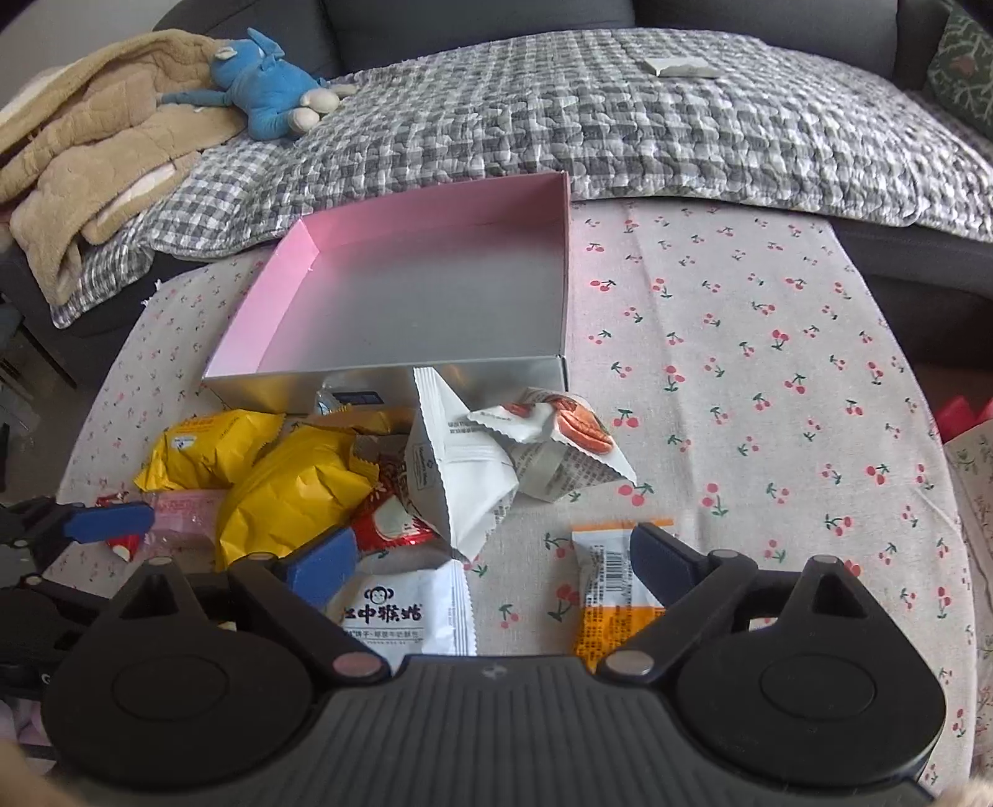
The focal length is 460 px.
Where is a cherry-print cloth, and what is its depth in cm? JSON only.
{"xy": [746, 371], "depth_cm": 25.3}
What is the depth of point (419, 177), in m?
0.39
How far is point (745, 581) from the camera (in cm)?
7.5
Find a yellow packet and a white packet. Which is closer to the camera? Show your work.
Yellow packet: pixel (205, 452), depth: about 25.6 cm
White packet: pixel (460, 475), depth: about 17.9 cm
Depths: 17.9 < 25.6
Closer: white packet
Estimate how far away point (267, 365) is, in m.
0.34
